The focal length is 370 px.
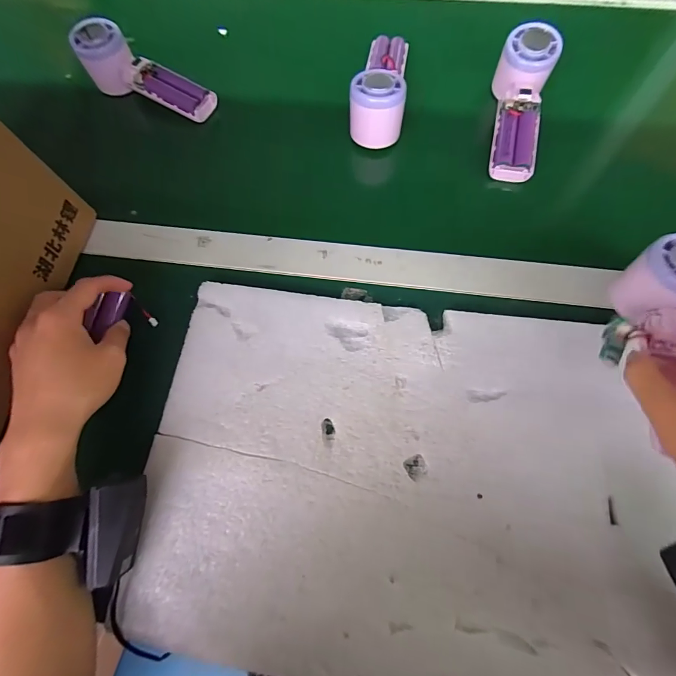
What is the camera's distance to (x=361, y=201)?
466 mm

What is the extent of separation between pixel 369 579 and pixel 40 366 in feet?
0.907

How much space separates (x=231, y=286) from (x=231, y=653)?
0.921 ft

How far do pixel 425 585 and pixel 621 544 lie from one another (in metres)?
0.144

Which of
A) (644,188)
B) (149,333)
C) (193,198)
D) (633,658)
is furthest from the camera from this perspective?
(644,188)

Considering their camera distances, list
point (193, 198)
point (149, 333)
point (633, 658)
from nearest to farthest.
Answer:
point (633, 658), point (149, 333), point (193, 198)

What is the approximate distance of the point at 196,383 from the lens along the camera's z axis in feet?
1.059

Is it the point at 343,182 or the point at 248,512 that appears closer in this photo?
the point at 248,512

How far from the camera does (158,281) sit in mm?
370

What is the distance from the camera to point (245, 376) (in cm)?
32.3

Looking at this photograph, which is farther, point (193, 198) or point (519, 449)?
point (193, 198)

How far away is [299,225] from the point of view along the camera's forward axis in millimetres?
457

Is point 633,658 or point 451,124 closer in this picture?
point 633,658

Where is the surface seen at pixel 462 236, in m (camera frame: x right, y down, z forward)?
(0.156, -0.127, 0.467)

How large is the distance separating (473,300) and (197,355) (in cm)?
25.5

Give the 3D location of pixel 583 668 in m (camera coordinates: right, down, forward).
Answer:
(0.161, 0.217, 0.244)

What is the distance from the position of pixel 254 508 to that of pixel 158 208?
332mm

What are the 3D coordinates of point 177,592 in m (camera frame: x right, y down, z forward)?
(-0.117, 0.185, 0.273)

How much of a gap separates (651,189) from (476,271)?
0.535 m

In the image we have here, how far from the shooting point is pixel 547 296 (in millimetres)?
332

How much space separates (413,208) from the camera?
1.538ft

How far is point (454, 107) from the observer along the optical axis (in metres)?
0.489

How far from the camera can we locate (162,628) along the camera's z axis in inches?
10.47
